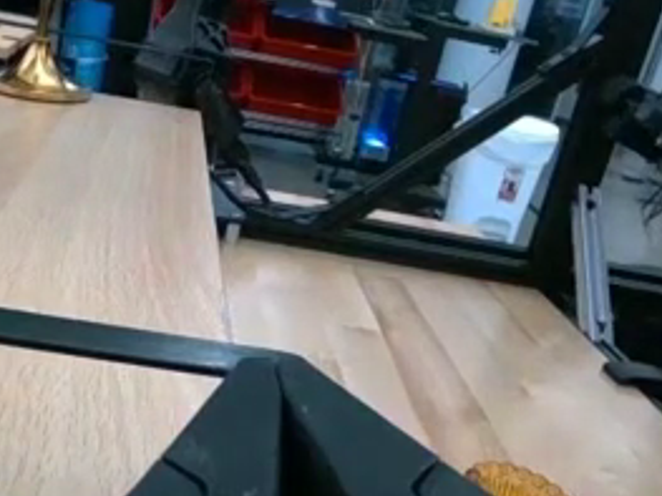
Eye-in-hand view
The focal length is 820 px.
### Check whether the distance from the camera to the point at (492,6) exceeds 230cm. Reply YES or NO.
YES

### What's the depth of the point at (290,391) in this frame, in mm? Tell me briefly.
From where the picture was taken, the point at (290,391) is about 93mm away.

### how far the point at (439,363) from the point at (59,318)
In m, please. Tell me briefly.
The estimated distance from the point at (59,318) to the point at (439,363) is 0.442m.

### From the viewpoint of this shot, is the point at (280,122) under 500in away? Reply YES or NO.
YES

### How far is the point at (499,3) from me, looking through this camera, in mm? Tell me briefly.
Looking through the camera, the point at (499,3) is about 5017mm away.

